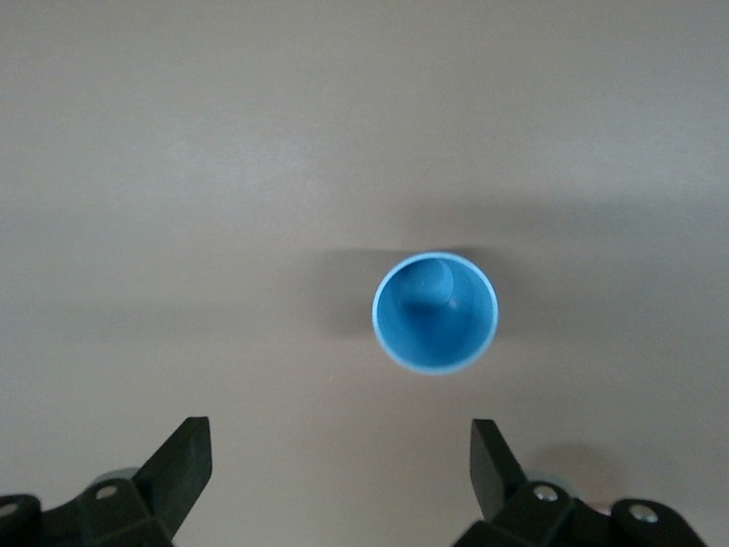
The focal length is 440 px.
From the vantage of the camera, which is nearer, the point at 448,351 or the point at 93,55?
the point at 448,351

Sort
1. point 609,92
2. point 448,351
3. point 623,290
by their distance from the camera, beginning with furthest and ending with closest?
point 623,290 → point 609,92 → point 448,351

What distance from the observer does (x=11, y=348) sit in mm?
419

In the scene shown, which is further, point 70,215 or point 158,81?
point 70,215

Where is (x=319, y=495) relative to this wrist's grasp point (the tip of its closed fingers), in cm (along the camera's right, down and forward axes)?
(-3.8, 15.2, 27.0)

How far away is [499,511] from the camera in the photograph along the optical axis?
10.6 cm

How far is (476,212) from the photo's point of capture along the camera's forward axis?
14.89 inches

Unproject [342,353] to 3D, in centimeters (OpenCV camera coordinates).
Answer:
(-2.4, 6.9, 40.7)

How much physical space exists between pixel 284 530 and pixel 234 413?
135 millimetres

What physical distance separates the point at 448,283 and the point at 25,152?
1.275ft

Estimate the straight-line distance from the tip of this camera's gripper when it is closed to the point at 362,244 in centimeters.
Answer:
24.1

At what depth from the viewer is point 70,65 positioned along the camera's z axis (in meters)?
0.37

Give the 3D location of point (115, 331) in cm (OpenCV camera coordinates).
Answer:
(-23.7, 4.9, 41.2)

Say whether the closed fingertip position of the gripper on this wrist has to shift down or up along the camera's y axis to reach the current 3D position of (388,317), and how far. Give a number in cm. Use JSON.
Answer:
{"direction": "up", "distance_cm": 3.2}

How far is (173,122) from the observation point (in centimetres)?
37.5

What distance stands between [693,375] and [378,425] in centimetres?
29.0

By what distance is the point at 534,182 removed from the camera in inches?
14.62

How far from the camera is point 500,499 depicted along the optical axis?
11.6 centimetres

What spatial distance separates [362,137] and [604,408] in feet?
1.08

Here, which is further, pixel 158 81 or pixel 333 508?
pixel 333 508

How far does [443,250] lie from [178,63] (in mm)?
273

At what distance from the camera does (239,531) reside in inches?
17.56

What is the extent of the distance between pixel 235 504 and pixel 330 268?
26.1 centimetres

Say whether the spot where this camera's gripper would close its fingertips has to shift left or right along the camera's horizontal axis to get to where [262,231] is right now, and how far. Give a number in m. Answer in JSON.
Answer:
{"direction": "left", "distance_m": 0.082}

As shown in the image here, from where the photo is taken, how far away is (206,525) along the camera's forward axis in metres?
0.45

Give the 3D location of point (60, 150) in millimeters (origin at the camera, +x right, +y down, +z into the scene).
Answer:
(-269, -112, 383)

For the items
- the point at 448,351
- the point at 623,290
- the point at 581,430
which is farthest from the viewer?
the point at 581,430
